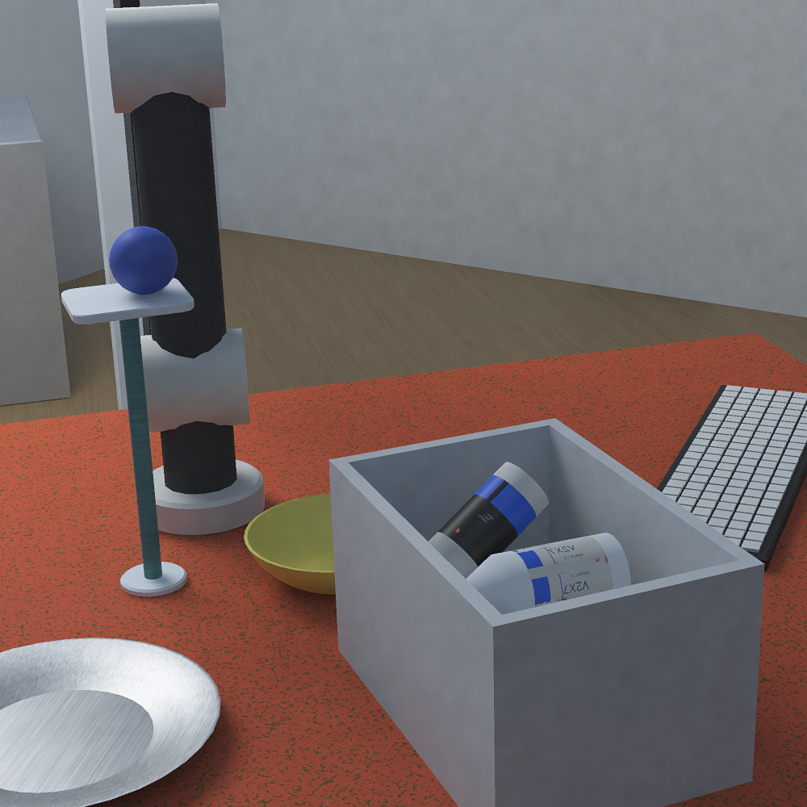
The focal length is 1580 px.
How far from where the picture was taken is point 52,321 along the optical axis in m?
3.71

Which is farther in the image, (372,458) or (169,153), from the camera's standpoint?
(169,153)

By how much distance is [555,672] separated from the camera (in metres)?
1.01

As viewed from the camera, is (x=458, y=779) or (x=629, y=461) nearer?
(x=458, y=779)

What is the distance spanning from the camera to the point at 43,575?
1449mm

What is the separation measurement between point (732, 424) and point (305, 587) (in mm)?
566

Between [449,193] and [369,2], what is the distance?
61.1 centimetres

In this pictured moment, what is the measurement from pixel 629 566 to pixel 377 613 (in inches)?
7.71

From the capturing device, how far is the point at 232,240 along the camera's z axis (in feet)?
16.86

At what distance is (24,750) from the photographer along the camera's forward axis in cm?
117.2

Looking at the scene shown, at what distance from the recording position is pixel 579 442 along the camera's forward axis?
1.26 meters

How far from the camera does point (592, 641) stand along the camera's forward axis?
40.13 inches

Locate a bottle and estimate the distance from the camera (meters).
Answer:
(490,519), 1.200 meters

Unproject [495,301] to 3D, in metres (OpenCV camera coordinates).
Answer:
(0.256, -0.286, 4.429)

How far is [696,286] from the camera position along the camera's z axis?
436.5 centimetres

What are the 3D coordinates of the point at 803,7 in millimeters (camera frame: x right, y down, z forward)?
(1000, -990, 3958)

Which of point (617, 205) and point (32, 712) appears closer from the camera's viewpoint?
point (32, 712)

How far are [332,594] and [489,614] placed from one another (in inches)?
15.88
